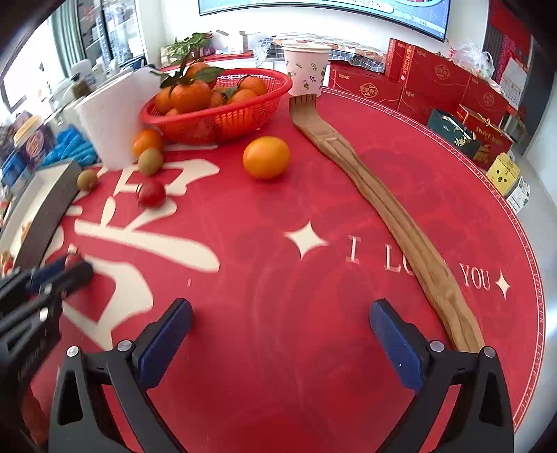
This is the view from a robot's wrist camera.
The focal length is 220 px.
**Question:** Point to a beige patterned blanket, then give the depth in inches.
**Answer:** I can't spot any beige patterned blanket.

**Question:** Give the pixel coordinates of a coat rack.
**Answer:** I can't tell, because I don't see any coat rack.

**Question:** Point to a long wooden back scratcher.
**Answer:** (x=383, y=209)

